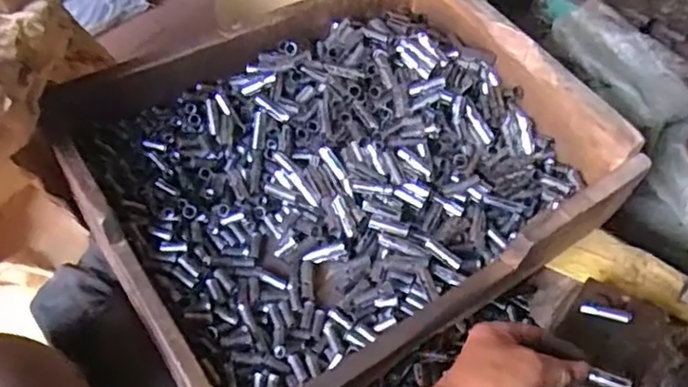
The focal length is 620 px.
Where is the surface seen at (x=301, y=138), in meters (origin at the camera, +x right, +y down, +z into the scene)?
(-0.043, -0.055, 0.623)

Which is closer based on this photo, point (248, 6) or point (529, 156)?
point (529, 156)

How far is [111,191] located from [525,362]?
37.3 centimetres

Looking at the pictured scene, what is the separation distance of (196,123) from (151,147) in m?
0.051

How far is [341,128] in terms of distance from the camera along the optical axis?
0.619 m

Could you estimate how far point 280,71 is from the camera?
0.638m

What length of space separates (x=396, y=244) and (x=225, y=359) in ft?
0.609

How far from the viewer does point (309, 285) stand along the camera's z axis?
0.556 meters

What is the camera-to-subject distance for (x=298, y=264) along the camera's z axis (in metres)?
0.561

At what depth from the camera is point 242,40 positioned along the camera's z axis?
62.2 centimetres

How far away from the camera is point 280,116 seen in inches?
24.41

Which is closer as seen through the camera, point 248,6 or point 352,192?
point 352,192

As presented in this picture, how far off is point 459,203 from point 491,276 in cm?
9.9

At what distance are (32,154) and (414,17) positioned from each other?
0.422 metres

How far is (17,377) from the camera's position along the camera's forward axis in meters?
0.398

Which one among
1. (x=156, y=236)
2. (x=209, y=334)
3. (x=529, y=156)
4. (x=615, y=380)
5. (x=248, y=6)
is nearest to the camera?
(x=615, y=380)

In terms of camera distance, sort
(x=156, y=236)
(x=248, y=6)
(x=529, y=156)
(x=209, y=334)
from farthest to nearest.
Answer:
(x=248, y=6)
(x=529, y=156)
(x=156, y=236)
(x=209, y=334)

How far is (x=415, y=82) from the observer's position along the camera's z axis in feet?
2.044

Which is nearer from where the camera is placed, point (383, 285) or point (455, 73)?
point (383, 285)

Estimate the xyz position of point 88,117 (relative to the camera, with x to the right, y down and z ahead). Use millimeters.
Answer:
(-238, -71, 576)

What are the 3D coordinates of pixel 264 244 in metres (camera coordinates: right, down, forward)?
(-0.074, 0.047, 0.577)

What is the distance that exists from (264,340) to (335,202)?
0.142m

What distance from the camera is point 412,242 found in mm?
578
